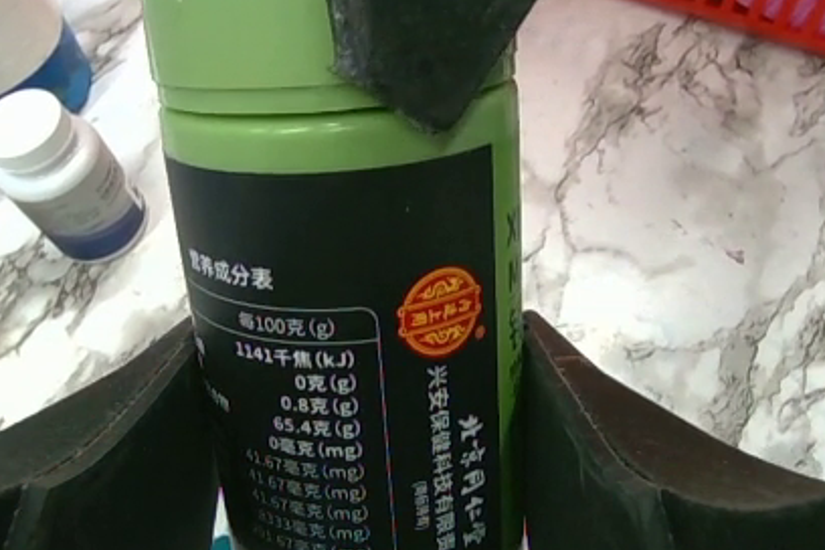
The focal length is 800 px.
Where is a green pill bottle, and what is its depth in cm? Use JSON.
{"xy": [350, 239], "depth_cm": 9.2}
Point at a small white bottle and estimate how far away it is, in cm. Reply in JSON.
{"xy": [53, 164], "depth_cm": 35.3}
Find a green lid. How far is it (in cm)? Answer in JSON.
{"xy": [237, 17], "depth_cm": 8.5}
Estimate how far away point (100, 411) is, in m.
0.094
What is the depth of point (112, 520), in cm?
8.4
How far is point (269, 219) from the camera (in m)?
0.093
